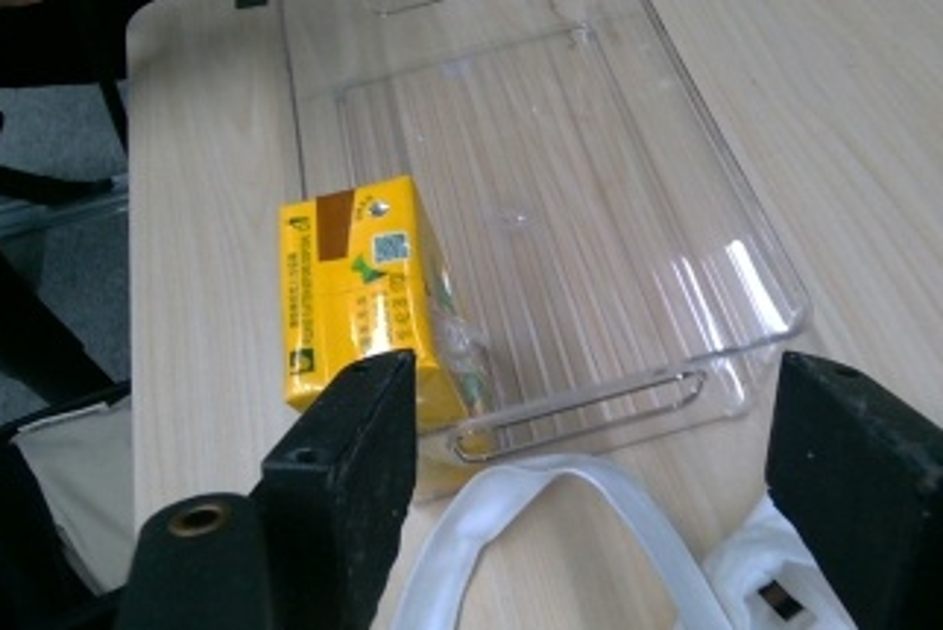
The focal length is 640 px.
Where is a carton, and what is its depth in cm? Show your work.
Pixel: (352, 294)
Opposite edges: (281, 337), (426, 301)
Size in the image = √((426 − 281)² + (337 − 301)²) = 149 px
True size ≈ 3.9 cm
Distance from the camera = focal length × true size ÷ size in the image = 640 × 3.9 ÷ 149 = 16.8 cm
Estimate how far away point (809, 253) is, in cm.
28.9
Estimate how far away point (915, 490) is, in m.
0.066
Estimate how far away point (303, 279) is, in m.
0.172
